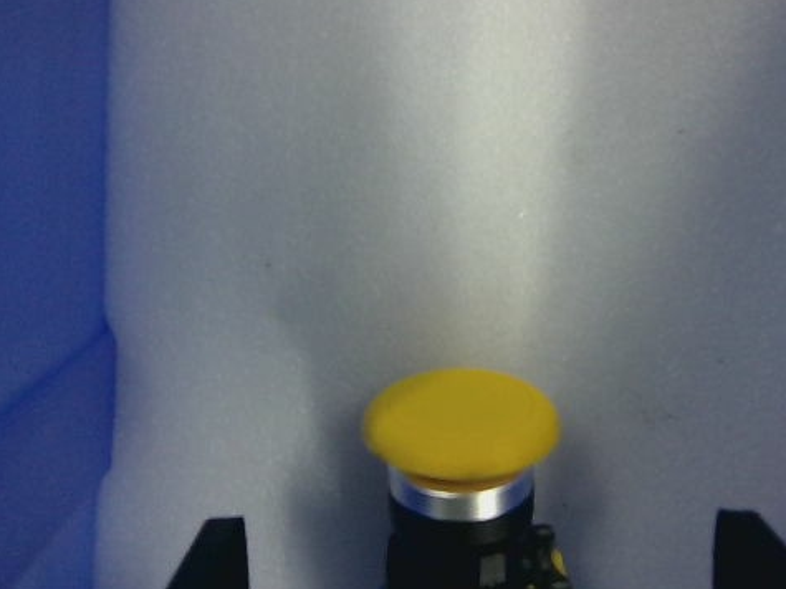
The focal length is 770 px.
how far is the yellow-capped button located at column 459, row 427 away from the gripper tips
Give it in cm. 2.5 centimeters in a straight line.
